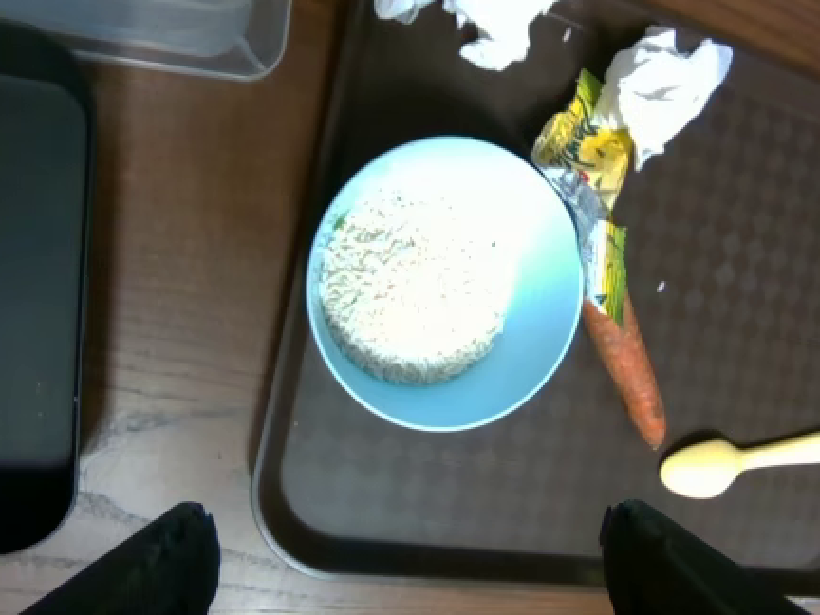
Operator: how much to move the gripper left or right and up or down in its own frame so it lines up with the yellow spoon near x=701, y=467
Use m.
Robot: 0.169 metres to the right, 0.158 metres down
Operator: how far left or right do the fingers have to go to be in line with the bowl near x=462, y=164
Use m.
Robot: 0.025 metres to the right
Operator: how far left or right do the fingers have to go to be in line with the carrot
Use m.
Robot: 0.105 metres to the right
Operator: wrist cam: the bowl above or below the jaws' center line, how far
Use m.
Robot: 0.016 metres up
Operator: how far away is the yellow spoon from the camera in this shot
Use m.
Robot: 0.348 metres
